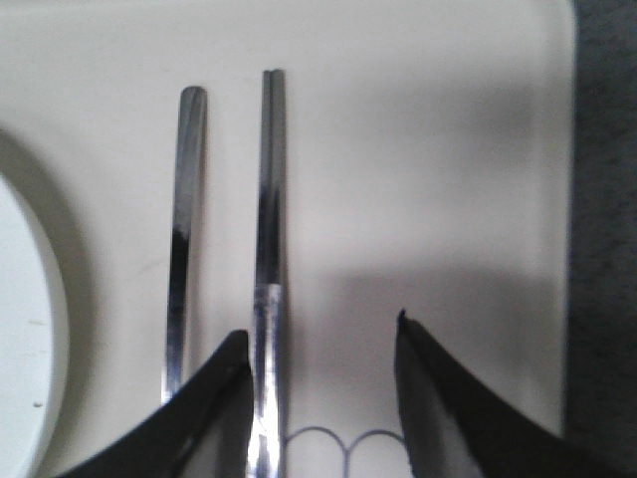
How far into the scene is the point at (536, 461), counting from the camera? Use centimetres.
Roughly 6.2 cm.
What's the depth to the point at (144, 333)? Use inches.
It's about 7.0 in away.
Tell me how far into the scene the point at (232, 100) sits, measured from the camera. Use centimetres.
Around 17.9 cm.
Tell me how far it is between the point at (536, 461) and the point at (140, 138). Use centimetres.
roughly 16.5 cm
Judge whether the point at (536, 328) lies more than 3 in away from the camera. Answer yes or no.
yes
